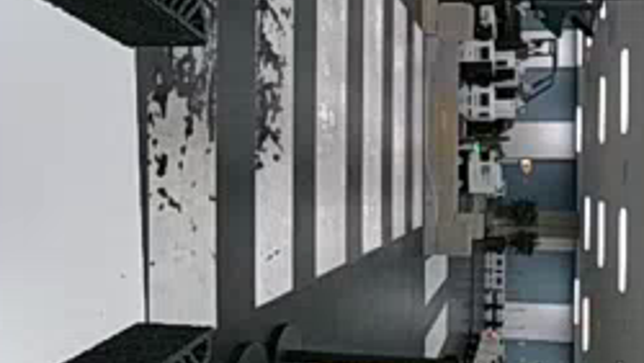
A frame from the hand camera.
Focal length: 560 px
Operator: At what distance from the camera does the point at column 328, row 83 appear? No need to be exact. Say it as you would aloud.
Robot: Three hundred forty-two centimetres.
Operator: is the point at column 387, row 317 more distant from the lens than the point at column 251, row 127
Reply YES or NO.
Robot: YES.
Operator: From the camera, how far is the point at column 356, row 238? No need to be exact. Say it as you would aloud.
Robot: Three hundred ninety-eight centimetres.
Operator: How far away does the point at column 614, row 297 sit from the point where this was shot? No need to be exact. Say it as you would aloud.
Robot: Eight hundred thirteen centimetres.
